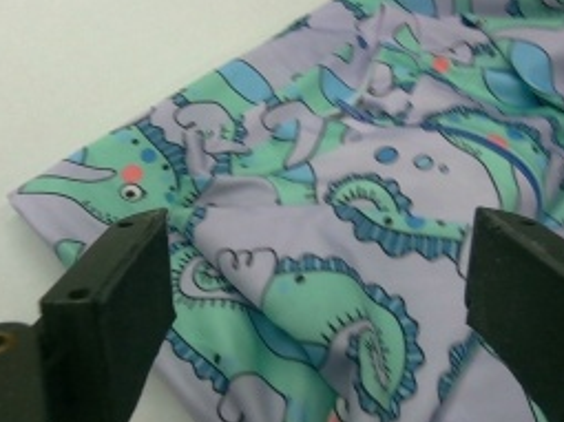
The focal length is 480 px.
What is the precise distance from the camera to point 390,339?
0.15 meters

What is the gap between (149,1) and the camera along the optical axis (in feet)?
0.86

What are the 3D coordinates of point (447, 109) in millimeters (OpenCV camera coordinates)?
(68, -42, 196)

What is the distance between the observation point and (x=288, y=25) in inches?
9.98

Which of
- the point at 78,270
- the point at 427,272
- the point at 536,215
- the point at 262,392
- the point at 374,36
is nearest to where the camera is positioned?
the point at 78,270

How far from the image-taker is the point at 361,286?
0.15 meters

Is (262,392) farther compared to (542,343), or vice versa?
(262,392)

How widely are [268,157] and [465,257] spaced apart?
3.35 inches

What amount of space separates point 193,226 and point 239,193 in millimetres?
23

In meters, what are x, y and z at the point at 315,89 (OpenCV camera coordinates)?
(0.016, -0.057, 0.225)

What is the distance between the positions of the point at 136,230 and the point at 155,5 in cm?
21.3

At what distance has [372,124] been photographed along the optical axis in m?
0.21

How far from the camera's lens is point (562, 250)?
0.08m

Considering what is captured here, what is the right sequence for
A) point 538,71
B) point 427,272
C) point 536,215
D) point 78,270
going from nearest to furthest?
point 78,270 < point 427,272 < point 536,215 < point 538,71

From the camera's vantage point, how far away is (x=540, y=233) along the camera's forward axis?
0.09m

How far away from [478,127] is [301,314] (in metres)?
0.10

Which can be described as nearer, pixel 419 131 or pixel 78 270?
pixel 78 270

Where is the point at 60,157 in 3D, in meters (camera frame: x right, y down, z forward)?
(-0.094, -0.023, 0.204)

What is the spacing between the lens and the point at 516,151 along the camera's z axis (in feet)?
0.59

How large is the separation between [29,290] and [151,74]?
11.7cm

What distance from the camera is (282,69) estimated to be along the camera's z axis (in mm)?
232

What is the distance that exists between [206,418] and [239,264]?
1.88 inches

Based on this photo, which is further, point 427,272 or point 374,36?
point 374,36
